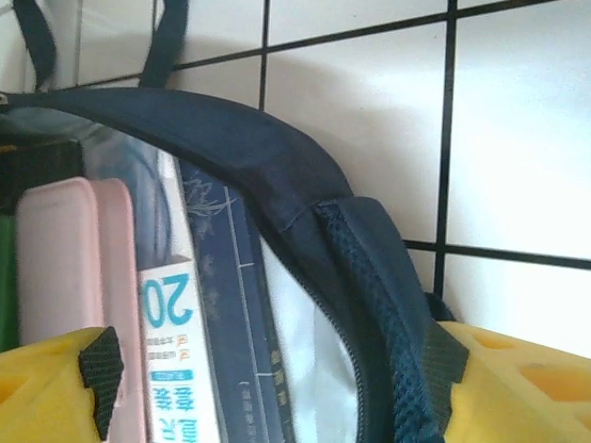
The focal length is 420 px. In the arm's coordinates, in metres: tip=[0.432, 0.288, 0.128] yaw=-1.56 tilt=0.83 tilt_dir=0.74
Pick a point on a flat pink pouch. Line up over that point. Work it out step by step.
Flat pink pouch: pixel (64, 262)
Where the gripper would land: (394, 303)
Gap right in the picture ≈ -0.170 m
Gap up in the picture ≈ 0.015 m
Picture right, in the arm's axes = (cos(yaw), sin(yaw)) = (cos(-1.56), sin(-1.56)) = (0.011, -1.000)
Picture up, in the arm's axes = (-sin(yaw), cos(yaw)) = (1.000, 0.011)
Move = gap right * picture right + gap up * picture up = -0.170 * (0.011, -1.000) + 0.015 * (1.000, 0.011) = (0.013, 0.170) m
Target = tip + move = (0.432, 0.288) + (0.013, 0.170) = (0.445, 0.458) m
Distance to move = sqrt(0.013^2 + 0.170^2) = 0.170 m
Lined up already (within 0.02 m)? 0.170 >= 0.02, so no
